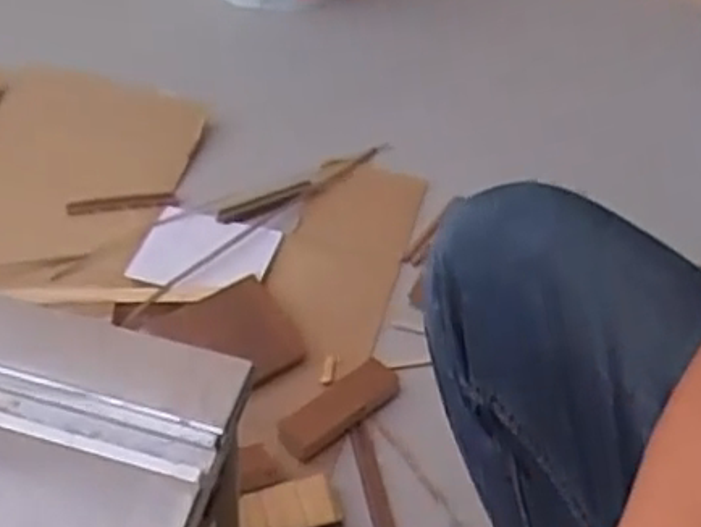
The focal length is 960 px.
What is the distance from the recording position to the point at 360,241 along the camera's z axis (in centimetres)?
111.3

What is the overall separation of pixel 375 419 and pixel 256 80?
0.782 m

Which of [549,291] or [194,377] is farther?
[194,377]

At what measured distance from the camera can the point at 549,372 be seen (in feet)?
1.795

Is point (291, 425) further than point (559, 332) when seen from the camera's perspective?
Yes

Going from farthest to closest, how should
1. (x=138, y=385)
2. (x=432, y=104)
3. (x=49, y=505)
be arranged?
(x=432, y=104), (x=138, y=385), (x=49, y=505)

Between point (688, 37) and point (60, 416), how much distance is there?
1205 millimetres

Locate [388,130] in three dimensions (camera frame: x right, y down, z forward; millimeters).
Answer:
(67, -239, 1711)

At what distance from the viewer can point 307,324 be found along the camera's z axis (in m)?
1.004

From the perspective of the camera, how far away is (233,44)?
1.477m

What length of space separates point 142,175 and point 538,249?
798mm

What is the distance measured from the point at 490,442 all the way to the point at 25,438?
27.5 centimetres

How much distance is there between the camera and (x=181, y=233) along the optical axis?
3.543ft

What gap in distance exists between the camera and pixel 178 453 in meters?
0.583

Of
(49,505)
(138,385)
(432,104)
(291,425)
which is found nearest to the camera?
(49,505)

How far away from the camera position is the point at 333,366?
98.8cm

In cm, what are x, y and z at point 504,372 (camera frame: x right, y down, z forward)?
(8.7, 6.1, 55.4)

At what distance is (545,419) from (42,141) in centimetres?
86.1

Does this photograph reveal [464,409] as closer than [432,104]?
Yes

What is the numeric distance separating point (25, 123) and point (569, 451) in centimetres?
87.8

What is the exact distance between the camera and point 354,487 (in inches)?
34.92

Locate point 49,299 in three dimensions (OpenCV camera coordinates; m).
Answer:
(-0.304, 0.036, 0.969)

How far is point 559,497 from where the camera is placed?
1.753 ft
